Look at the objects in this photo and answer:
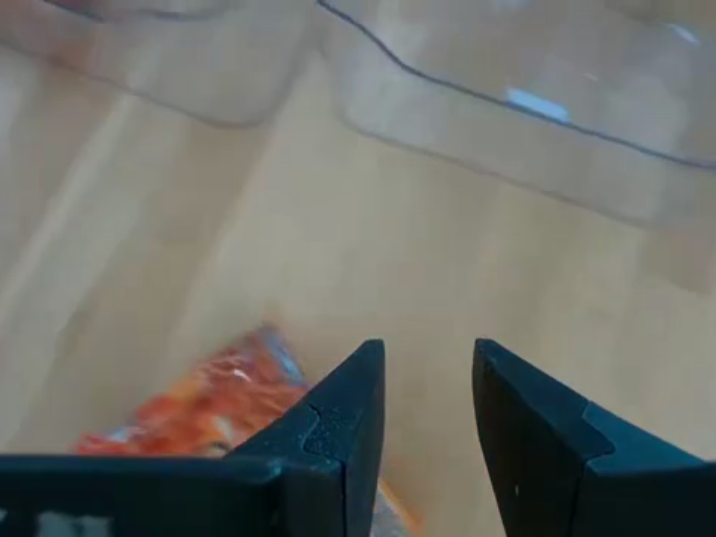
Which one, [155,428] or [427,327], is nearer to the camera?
[155,428]

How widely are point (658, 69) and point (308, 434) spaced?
36.5cm

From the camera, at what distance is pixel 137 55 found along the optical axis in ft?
1.00

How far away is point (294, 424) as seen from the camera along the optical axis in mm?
67

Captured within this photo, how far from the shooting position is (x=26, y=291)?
27.1cm

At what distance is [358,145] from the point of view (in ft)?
0.97

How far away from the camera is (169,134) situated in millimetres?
294

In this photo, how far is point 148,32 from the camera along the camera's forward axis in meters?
0.31

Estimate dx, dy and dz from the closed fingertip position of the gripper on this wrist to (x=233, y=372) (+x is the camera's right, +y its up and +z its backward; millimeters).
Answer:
(-73, -28, -117)

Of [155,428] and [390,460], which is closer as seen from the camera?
[155,428]

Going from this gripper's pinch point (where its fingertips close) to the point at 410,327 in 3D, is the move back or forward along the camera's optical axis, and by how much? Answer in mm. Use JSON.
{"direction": "forward", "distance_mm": 165}

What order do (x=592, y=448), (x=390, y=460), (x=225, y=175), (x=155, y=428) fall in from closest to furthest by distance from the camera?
(x=592, y=448)
(x=155, y=428)
(x=390, y=460)
(x=225, y=175)

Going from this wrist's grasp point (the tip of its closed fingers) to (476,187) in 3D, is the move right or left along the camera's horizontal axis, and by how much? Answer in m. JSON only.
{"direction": "right", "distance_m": 0.057}

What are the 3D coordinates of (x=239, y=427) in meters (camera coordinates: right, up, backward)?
(-0.052, -0.070, -0.215)

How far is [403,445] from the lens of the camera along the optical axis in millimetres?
259

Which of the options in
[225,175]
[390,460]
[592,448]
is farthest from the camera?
[225,175]

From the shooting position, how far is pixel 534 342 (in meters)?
0.27

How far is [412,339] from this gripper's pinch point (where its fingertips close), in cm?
16.6

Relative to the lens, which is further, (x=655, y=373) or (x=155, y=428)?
(x=655, y=373)

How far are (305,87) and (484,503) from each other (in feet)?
0.87

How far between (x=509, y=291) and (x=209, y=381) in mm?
171

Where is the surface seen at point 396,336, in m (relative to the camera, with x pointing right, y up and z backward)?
(0.022, -0.038, -0.272)

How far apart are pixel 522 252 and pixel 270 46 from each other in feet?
0.67

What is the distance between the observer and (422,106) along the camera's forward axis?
0.998 feet

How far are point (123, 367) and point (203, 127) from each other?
0.477 ft

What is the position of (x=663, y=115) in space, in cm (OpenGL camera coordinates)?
(20.2, 10.1, -30.9)

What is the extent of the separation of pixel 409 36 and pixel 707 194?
0.22 metres
